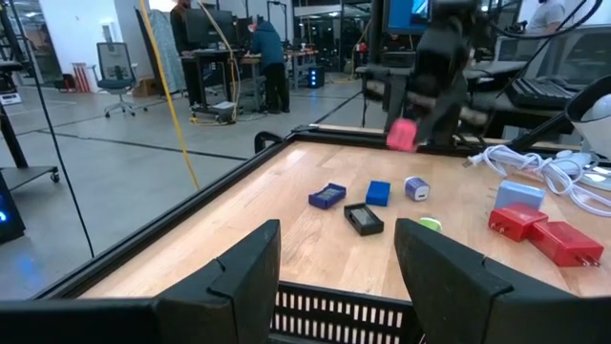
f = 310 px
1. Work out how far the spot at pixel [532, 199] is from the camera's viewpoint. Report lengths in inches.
16.7 inches.
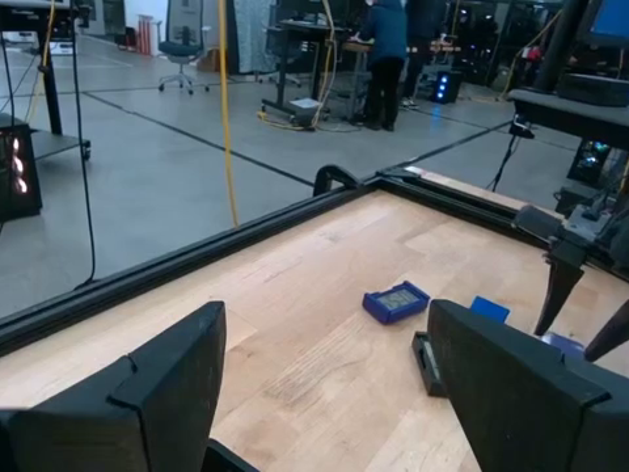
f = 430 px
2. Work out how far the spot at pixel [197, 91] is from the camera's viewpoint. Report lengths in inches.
208.1 inches.
